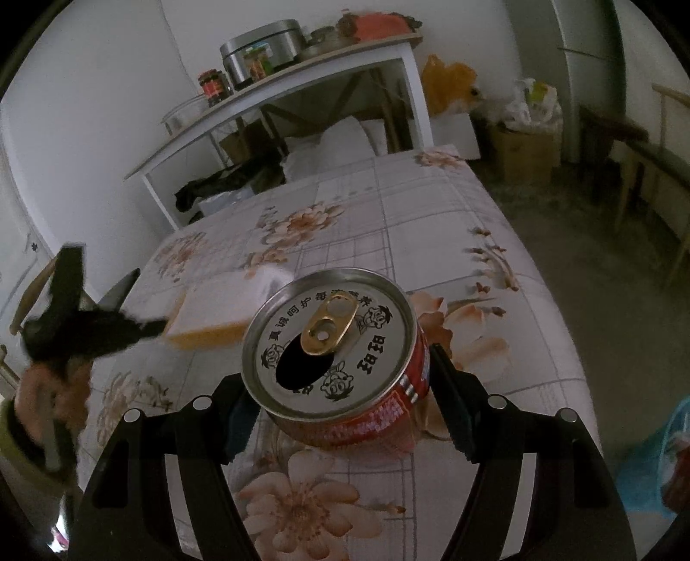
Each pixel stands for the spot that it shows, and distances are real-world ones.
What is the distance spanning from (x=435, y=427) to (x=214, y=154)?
67.68 inches

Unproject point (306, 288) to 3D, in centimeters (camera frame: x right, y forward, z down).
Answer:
(-1.7, 9.9, 0.2)

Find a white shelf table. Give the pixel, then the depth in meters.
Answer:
[287,83], 0.548 meters

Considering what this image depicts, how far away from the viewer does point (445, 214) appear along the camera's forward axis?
0.26m

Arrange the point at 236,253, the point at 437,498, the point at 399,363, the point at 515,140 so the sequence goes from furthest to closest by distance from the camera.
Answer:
the point at 515,140, the point at 236,253, the point at 437,498, the point at 399,363

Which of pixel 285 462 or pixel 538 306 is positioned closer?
pixel 285 462

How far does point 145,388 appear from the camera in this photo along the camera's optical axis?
21.3 centimetres

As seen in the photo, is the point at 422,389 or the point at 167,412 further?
the point at 167,412

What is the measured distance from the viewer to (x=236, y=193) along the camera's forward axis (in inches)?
39.30

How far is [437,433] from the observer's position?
0.409 feet

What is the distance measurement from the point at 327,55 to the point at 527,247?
86.4 cm

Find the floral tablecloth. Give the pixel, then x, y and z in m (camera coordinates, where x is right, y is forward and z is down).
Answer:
(431, 225), at (0.080, 0.257, -0.060)

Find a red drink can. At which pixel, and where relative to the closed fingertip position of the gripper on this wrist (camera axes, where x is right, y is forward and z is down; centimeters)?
[332,345], offset (-0.7, -5.3, -1.9)

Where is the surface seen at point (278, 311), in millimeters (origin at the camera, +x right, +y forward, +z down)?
(-27, 94, 10)

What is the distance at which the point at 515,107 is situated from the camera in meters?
0.90

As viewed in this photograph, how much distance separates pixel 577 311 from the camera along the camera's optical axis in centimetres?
56.2

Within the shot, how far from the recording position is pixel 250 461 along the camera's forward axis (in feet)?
0.46

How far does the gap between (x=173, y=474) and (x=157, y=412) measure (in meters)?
0.07

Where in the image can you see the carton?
(215, 314)

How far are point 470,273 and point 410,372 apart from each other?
14.9cm

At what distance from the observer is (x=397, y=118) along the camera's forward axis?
4.167 ft
